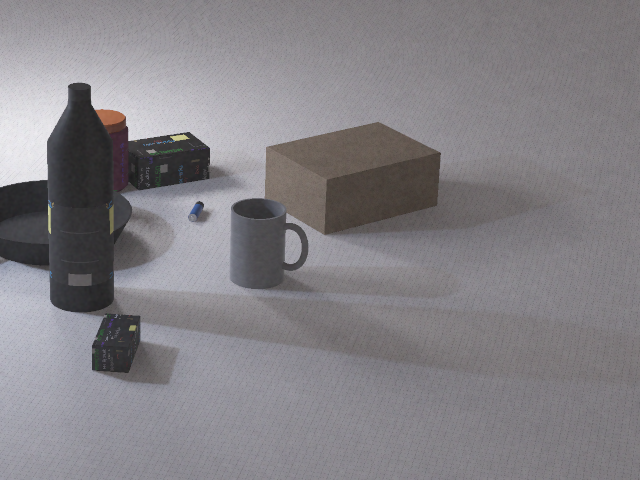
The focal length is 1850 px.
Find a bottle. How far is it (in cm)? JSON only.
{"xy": [80, 207], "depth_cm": 246.9}
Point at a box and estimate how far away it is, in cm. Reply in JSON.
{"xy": [116, 343], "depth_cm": 237.3}
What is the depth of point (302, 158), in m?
2.842
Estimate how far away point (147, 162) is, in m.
2.922
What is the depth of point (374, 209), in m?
2.847
